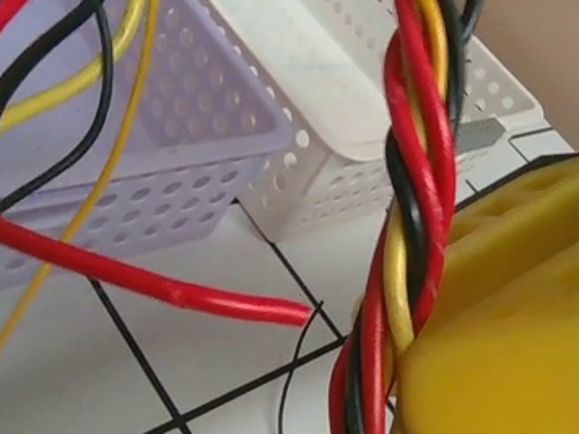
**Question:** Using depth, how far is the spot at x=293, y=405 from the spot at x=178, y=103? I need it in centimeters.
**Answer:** roughly 16.6 centimeters

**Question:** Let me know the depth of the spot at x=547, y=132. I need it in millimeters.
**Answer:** roughly 608 millimeters

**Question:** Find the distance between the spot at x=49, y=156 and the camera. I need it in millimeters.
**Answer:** roughly 330 millimeters

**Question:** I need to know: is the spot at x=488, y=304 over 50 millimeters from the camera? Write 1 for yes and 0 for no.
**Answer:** 1

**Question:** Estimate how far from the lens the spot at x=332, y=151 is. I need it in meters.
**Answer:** roughly 0.297 meters

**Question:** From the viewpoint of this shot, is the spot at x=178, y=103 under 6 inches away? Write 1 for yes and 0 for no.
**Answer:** 0

